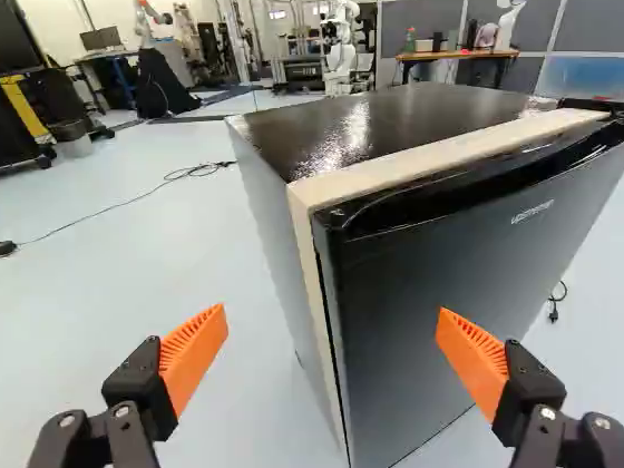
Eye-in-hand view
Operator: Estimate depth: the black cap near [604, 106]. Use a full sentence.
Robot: From the viewpoint of this photo, the black cap near [604, 106] is 33.4 cm away.
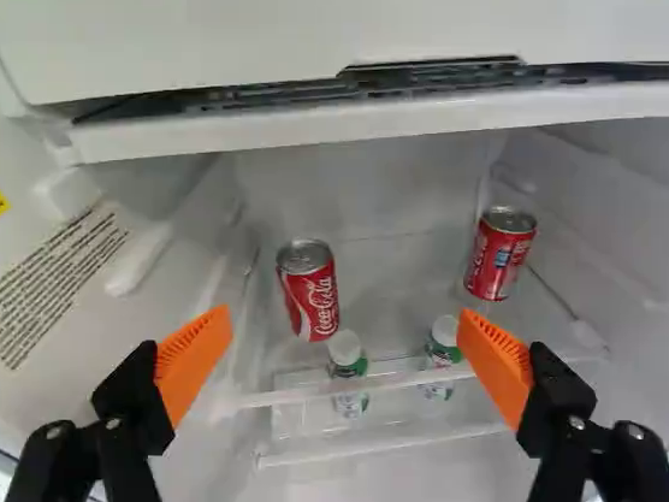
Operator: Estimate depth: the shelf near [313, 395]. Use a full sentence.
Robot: From the viewpoint of this photo, the shelf near [313, 395] is 28.0 cm away.
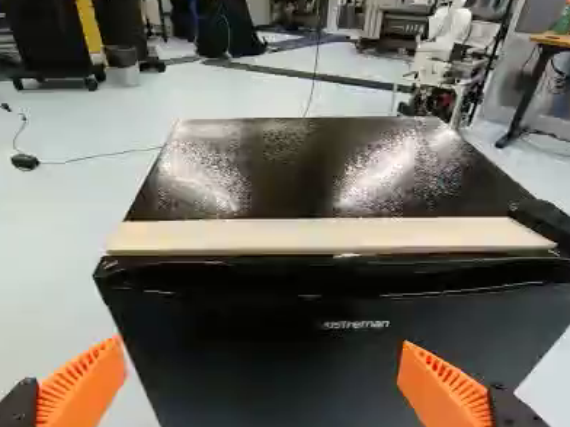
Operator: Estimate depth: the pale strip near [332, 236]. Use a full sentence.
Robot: From the viewpoint of this photo, the pale strip near [332, 236] is 35.9 cm away.
